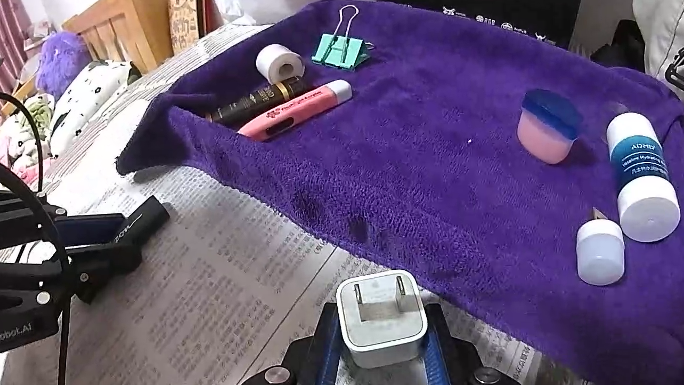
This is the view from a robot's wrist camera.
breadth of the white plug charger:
2.7 centimeters
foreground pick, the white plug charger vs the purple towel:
The white plug charger
